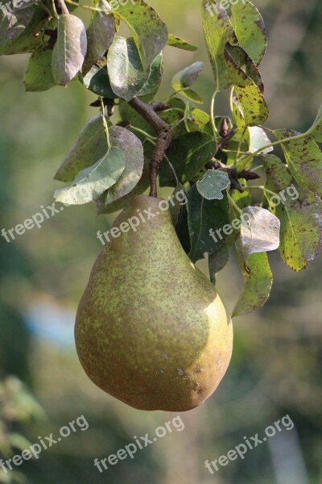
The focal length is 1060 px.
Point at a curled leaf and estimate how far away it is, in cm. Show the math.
Position in the image: (68, 48)
Edge pixels: (63, 85), (73, 15)
Apparent span = √((73 − 63)² + (85 − 15)²) = 71 px
Physical span ≈ 3.2 cm
Depth = focal length × physical span / apparent span = 1060 × 3.2 / 71 = 47.8 cm
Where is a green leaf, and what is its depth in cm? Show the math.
Position in the image: (245, 89)
Edge pixels: (226, 43), (261, 123)
Apparent span = √((261 − 226)² + (123 − 43)²) = 87 px
Physical span ≈ 4.3 cm
Depth = focal length × physical span / apparent span = 1060 × 4.3 / 87 = 52.4 cm
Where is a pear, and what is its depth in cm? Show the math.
Position in the image: (152, 318)
Edge pixels: (131, 202), (170, 410)
Apparent span = √((170 − 131)² + (410 − 202)²) = 212 px
Physical span ≈ 10.4 cm
Depth = focal length × physical span / apparent span = 1060 × 10.4 / 212 = 52.0 cm
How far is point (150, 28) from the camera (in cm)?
49.8
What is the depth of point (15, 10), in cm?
49.8
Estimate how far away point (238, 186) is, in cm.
54.9
